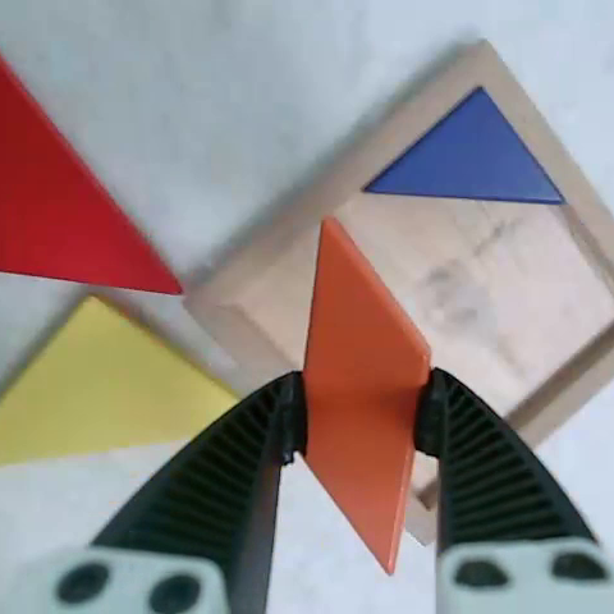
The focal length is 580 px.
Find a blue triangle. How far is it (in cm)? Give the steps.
Position in the image: (471, 159)
Edges: (464, 198), (470, 93)
Span in pixels = √((470 - 464)² + (198 - 93)²) = 105 px
Physical span ≈ 3.2 cm
Depth = focal length · physical span / span in pixels = 580 · 3.2 / 105 = 17.7 cm
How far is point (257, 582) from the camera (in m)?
0.090
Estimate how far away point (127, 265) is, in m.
0.170
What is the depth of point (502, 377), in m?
0.209
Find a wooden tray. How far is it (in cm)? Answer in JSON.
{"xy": [586, 206], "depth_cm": 19.5}
